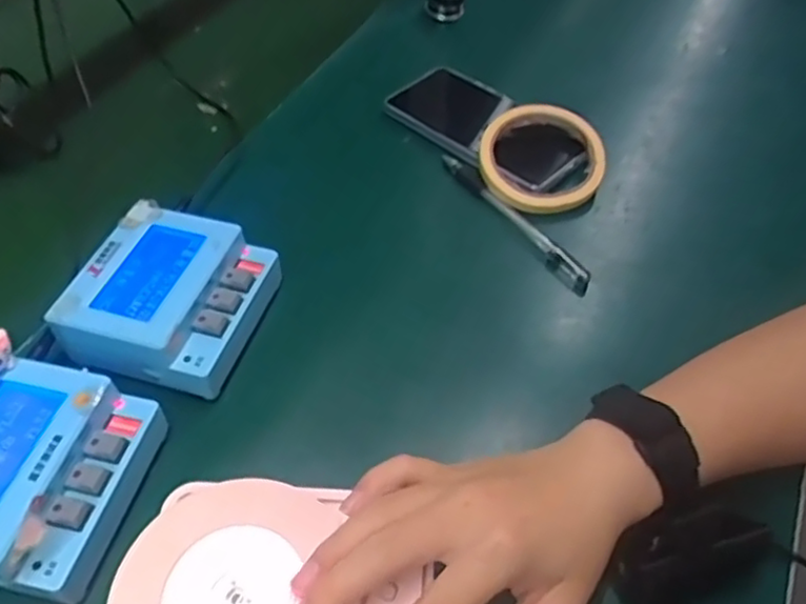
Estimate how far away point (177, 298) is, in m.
0.40
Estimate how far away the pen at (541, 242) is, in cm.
49.9
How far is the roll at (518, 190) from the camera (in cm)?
51.1
